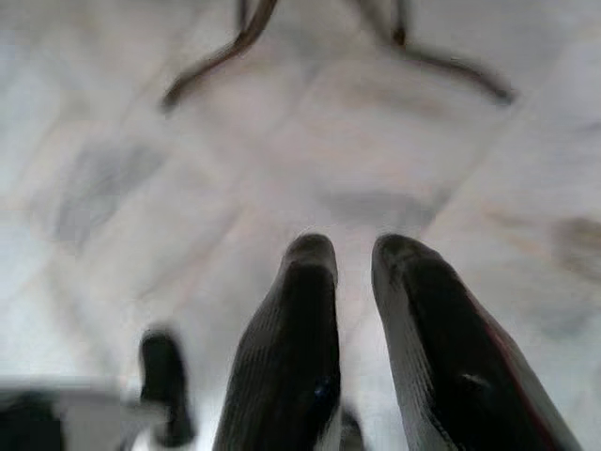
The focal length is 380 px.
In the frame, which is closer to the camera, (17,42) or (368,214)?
(368,214)

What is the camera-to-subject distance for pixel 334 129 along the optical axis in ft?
2.42

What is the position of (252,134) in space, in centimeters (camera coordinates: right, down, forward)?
(-9.8, -16.9, 74.4)

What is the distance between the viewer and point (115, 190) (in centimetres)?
73.3

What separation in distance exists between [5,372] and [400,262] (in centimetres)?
84.5

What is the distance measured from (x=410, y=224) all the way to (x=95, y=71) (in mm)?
738

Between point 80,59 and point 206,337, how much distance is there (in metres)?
0.67

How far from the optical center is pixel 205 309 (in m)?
0.65

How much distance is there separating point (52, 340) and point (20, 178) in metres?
0.35

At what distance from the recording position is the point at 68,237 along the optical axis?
2.341ft

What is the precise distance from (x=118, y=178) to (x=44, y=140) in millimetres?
212

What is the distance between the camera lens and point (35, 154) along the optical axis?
2.592ft

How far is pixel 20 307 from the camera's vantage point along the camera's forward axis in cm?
68.9

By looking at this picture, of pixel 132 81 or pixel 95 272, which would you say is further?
pixel 132 81

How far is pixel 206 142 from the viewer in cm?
74.7

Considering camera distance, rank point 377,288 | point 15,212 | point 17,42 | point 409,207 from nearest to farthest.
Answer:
point 377,288 → point 409,207 → point 15,212 → point 17,42

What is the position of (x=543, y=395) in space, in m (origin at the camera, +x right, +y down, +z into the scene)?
(0.039, 0.028, 0.061)

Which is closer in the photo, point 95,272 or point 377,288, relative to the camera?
point 377,288

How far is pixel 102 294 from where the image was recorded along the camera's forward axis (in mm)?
675

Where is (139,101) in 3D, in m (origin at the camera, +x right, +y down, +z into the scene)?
(-0.342, -0.250, 0.791)

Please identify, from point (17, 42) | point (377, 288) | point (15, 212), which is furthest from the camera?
point (17, 42)

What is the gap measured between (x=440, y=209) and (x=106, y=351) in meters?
0.63

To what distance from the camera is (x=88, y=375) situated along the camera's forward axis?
647 mm
